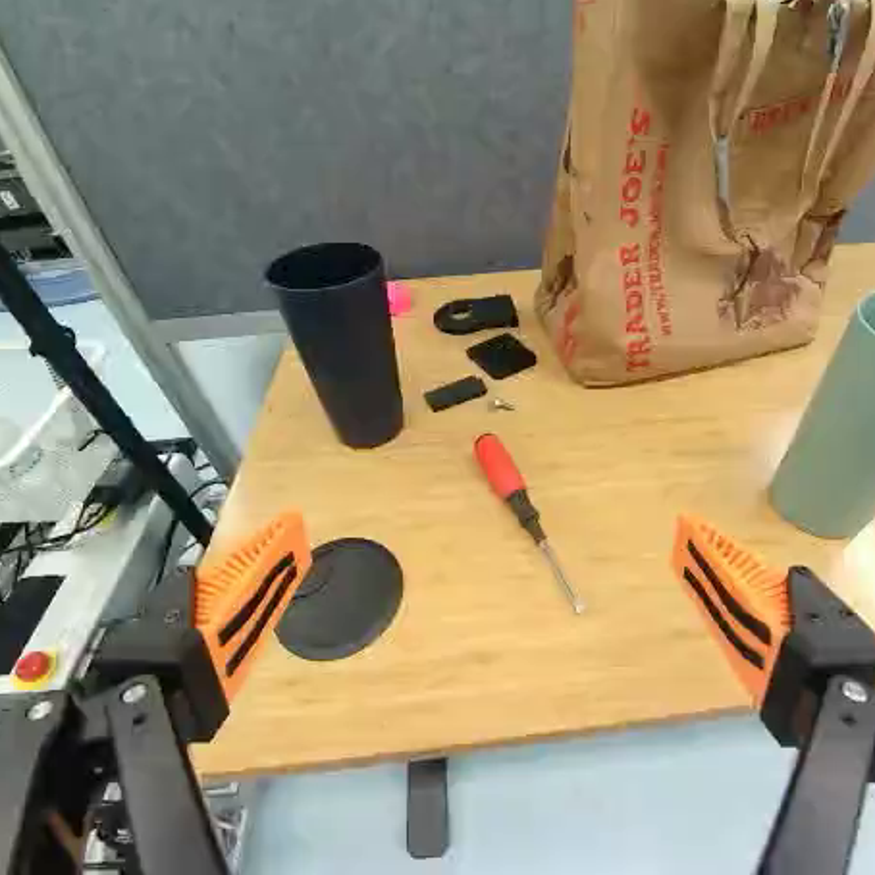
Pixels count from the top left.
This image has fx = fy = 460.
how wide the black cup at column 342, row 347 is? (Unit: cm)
7.5 centimeters or so.
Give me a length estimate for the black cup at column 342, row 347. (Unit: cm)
Probably 18.1 centimeters.
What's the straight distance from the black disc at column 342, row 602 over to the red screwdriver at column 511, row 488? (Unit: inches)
Roughly 6.0 inches in a straight line.
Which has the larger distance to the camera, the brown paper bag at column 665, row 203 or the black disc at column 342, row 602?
The brown paper bag is deeper.
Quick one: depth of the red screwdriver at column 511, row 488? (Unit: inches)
About 14.8 inches.
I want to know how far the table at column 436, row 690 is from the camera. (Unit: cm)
I'd say 28.5 centimeters.
